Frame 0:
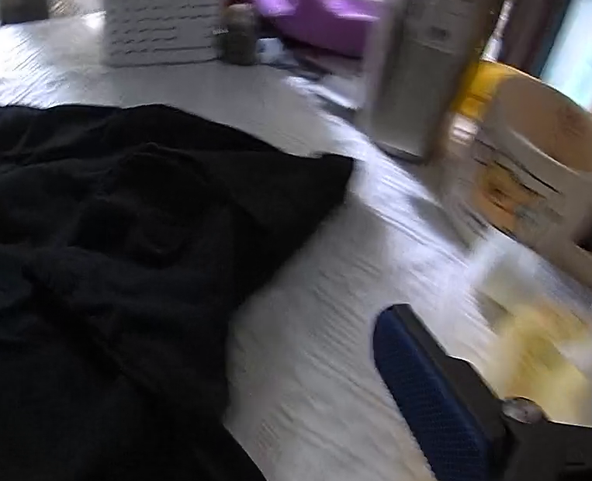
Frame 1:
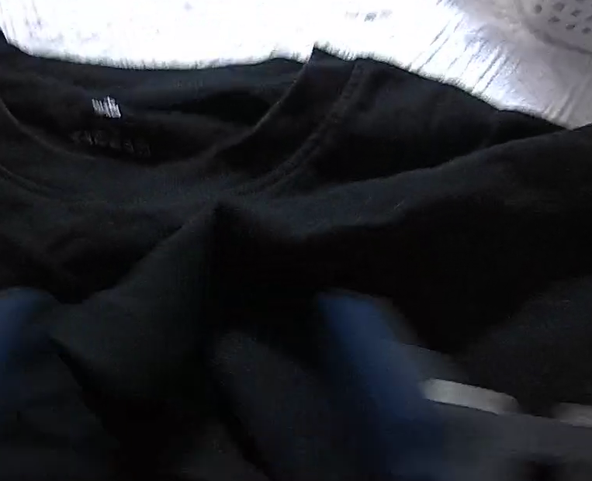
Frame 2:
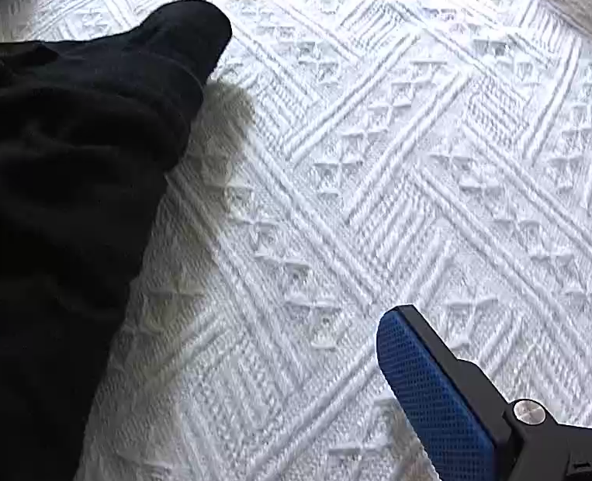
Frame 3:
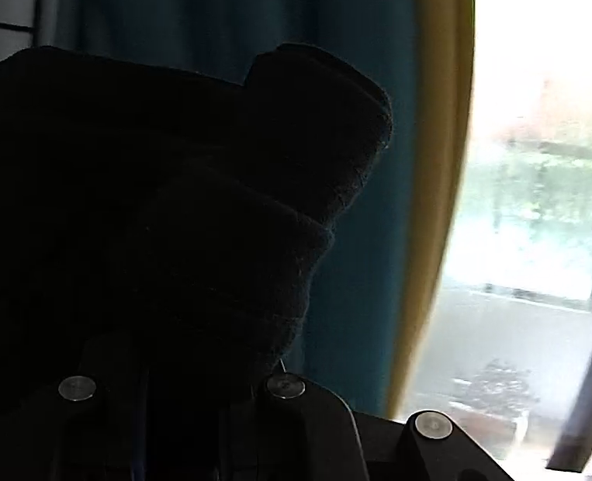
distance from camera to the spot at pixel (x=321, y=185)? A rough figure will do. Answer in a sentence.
The camera's distance to the spot at pixel (x=321, y=185) comes out to 97 mm.

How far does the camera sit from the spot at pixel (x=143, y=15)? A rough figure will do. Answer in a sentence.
The spot at pixel (x=143, y=15) has a depth from the camera of 599 mm.

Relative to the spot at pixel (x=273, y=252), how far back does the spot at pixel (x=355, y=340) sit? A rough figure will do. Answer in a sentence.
The difference in camera distance, the spot at pixel (x=355, y=340) minus the spot at pixel (x=273, y=252), is 500 mm.

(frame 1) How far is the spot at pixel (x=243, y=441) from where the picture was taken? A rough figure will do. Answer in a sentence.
The depth at the spot at pixel (x=243, y=441) is 122 mm.

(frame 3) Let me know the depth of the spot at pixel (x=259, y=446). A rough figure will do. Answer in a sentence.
The camera's distance to the spot at pixel (x=259, y=446) comes out to 85 mm.

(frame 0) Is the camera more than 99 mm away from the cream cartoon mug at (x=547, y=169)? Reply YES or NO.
YES.

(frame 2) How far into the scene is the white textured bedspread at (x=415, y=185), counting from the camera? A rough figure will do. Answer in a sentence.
The estimated depth of the white textured bedspread at (x=415, y=185) from the camera is 163 mm.

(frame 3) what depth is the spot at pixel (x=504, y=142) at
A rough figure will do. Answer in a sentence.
Measured from the camera, the spot at pixel (x=504, y=142) is 562 mm away.

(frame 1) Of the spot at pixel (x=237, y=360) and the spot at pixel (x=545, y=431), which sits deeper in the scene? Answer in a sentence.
Between the spot at pixel (x=237, y=360) and the spot at pixel (x=545, y=431), the object deeper in the scene is the spot at pixel (x=237, y=360).

